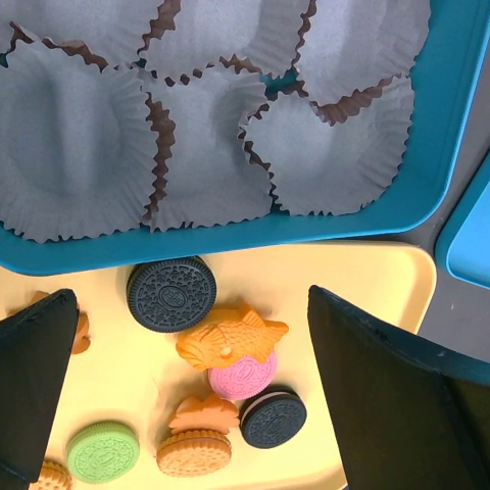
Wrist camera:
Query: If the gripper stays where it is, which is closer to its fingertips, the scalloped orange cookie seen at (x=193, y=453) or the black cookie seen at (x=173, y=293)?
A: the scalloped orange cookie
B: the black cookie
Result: B
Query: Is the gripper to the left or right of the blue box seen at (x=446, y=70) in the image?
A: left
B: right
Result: A
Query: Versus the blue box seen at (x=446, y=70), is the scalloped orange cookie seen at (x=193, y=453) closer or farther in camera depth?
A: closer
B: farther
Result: B
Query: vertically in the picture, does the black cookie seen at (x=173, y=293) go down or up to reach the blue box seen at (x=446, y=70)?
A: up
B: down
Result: A
